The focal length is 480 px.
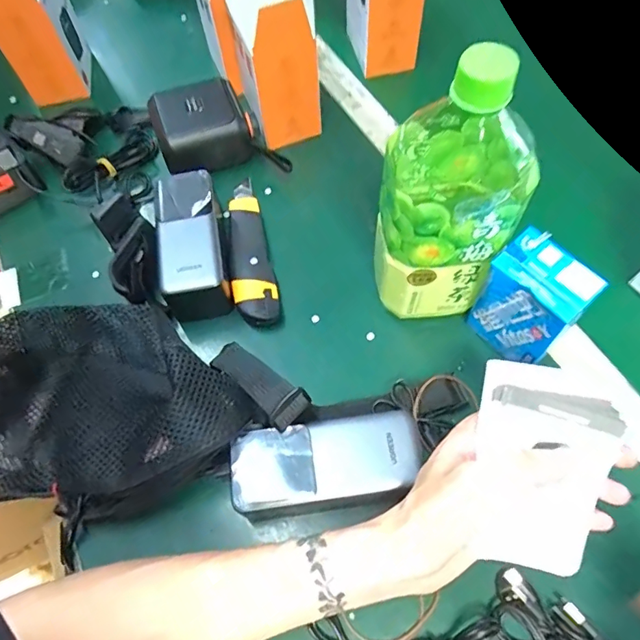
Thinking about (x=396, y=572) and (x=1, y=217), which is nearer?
(x=396, y=572)

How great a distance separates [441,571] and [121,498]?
227 millimetres

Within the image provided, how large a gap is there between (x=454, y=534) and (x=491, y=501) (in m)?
0.028

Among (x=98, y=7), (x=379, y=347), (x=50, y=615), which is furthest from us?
(x=98, y=7)

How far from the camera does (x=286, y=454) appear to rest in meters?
0.328

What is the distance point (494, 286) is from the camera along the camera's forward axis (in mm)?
339

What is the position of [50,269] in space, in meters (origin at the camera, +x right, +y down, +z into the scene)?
(-0.258, -0.048, 0.463)

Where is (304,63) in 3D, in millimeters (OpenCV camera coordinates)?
(-15, -236, 446)

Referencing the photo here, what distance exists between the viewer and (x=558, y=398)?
0.281 metres

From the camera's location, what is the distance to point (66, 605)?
10.82 inches

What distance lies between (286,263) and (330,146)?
0.530ft

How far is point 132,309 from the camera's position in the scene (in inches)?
14.66

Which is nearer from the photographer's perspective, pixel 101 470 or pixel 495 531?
pixel 495 531

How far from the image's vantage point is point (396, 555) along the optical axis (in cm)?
27.9

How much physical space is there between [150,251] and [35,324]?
108 mm

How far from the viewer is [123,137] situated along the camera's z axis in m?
0.516

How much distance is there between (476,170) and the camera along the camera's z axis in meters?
0.357

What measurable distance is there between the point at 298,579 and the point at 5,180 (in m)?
0.448

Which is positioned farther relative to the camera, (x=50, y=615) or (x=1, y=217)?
(x=1, y=217)

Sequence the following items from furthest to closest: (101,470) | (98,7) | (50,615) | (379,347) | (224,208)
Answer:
(98,7) > (224,208) > (379,347) > (101,470) > (50,615)

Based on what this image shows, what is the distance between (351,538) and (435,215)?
199 millimetres

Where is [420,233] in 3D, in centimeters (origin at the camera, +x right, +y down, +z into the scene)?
(6.5, -5.6, 31.2)

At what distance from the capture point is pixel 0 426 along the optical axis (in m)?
0.360
